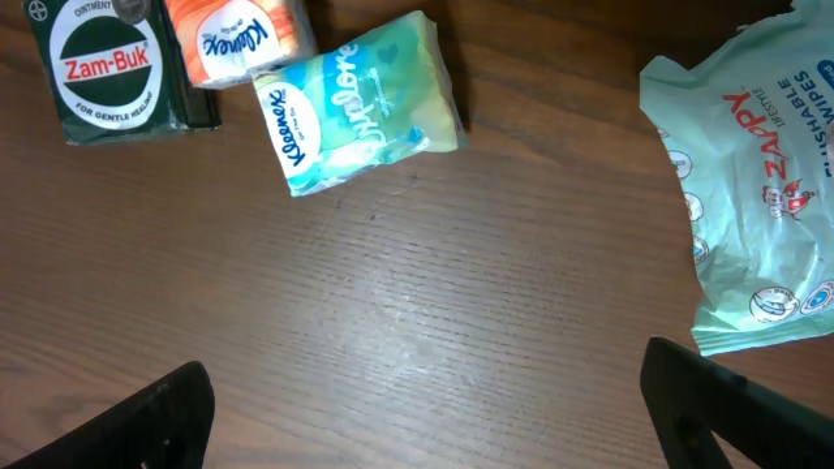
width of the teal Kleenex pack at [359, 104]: 4 cm.
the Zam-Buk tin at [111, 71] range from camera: 18 cm.
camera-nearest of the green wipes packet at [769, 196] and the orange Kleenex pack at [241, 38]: The green wipes packet.
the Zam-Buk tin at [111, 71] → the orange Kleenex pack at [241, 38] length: 7 cm.
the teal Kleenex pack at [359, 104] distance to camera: 15 cm.
